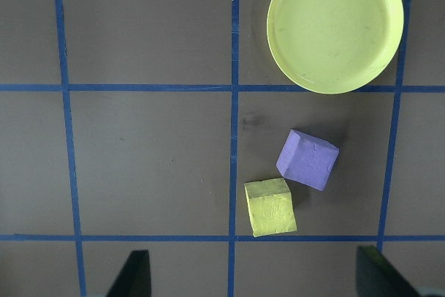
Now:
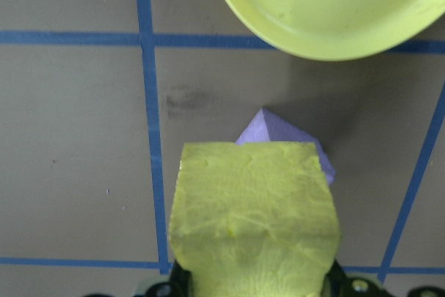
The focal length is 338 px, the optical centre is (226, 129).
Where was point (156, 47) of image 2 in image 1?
[239, 92]
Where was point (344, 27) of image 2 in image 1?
[336, 79]
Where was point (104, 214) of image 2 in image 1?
[197, 198]
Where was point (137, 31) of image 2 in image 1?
[230, 84]
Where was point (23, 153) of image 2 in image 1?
[156, 156]
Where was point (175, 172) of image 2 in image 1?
[244, 166]
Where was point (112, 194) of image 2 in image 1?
[205, 182]
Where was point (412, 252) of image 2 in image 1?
[396, 222]
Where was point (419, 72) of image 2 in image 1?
[378, 101]
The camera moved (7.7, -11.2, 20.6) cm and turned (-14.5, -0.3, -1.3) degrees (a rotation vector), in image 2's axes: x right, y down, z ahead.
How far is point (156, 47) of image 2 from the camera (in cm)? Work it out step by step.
In image 1: (239, 92)
Lens distortion: small
Corrected for the turn = (239, 92) rotated by (14.5, 0.3, 1.3) degrees = (244, 1)
Shift in x = 244 - 156 = 88 px
Pixels from centre = 244 - 226 = 18 px
Depth = (focal length · move right - pixels from centre · move ahead) / shift = (338 · 7.7 - 18 · 20.6) / 88 = (2602.6 - 370.8) / 88 = 2231.8 / 88 = 25.4 cm
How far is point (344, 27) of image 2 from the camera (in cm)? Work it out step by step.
In image 1: (336, 79)
Lens distortion: small
Corrected for the turn = (336, 79) rotated by (14.5, 0.3, 1.3) degrees = (348, -11)
Shift in y = -11 - 27 = -38 px
Pixels from centre = -11 - 129 = -140 px
Depth = (focal length · move down - pixels from centre · move ahead) / shift = (338 · (-11.2) - (-140) · 20.6) / (-38) = (-3785.6 - (-2884)) / (-38) = -901.6 / (-38) = 23.7 cm
